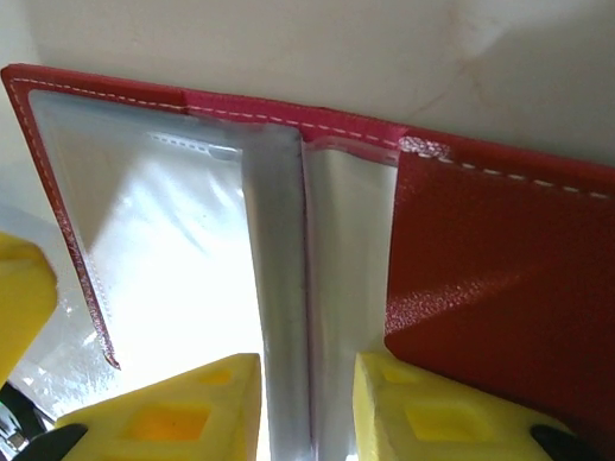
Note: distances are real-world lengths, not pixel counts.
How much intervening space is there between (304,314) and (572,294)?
0.146 ft

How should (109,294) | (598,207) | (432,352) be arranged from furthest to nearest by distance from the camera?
(109,294)
(432,352)
(598,207)

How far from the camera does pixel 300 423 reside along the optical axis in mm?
101

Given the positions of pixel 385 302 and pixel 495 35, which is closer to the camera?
pixel 495 35

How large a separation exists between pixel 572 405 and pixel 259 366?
0.173ft

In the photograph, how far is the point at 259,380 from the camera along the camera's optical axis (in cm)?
9.2

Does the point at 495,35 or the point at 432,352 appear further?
the point at 432,352

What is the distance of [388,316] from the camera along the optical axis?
0.079 metres

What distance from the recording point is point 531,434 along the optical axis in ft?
0.207

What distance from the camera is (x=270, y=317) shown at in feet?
0.277

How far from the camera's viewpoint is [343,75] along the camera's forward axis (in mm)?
69

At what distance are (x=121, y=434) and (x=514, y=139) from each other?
0.065m

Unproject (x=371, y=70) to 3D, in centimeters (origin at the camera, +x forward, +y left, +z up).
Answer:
(6.6, -0.9, 2.3)

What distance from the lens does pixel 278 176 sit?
72mm

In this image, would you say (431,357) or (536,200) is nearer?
(536,200)

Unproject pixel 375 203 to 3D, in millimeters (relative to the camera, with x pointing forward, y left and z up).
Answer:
(72, -10, 4)

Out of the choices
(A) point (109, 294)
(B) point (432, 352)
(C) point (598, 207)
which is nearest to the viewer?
(C) point (598, 207)

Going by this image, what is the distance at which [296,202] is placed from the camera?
0.250ft

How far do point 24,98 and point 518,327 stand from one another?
0.114 metres

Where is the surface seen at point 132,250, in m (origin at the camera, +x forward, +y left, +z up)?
(0.103, 0.039, -0.004)

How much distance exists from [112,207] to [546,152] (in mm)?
83

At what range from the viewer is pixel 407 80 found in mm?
64

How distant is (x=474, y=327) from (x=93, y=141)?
0.260 ft
